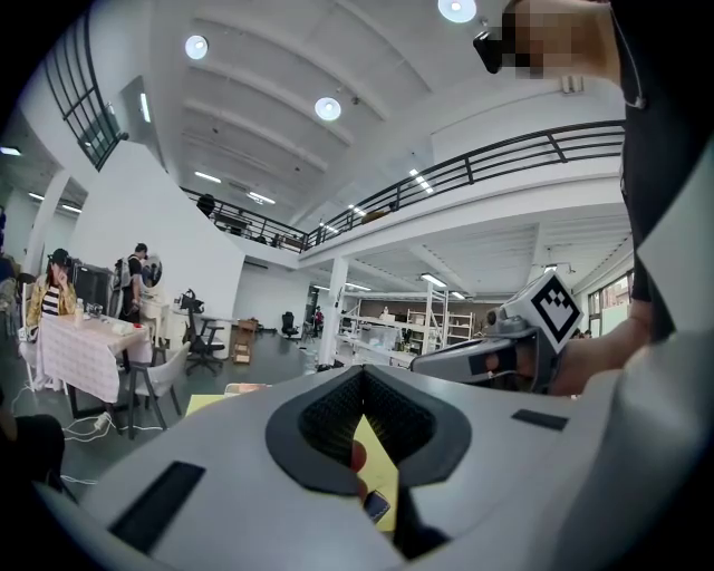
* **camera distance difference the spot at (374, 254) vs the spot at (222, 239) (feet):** 4
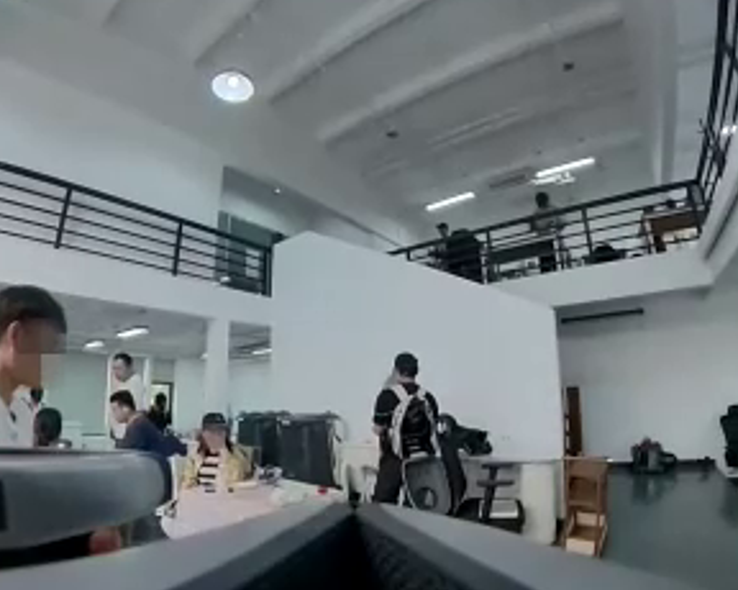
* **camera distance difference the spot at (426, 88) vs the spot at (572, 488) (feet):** 11
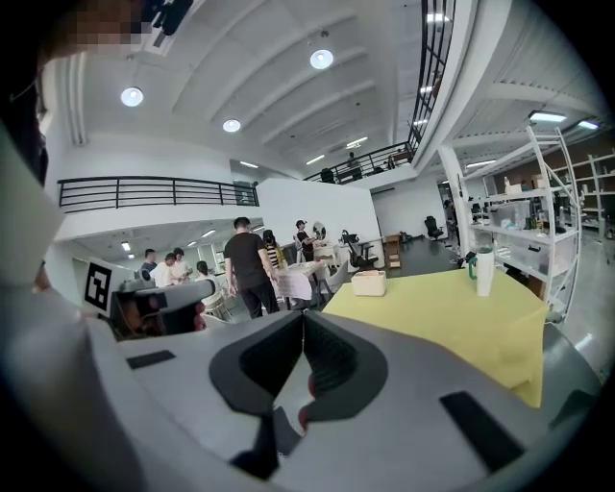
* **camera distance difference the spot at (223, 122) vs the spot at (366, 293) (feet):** 11
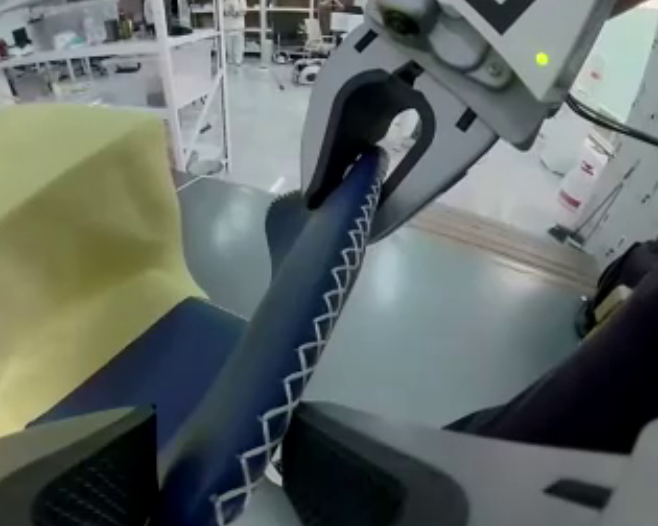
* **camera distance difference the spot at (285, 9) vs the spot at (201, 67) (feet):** 11
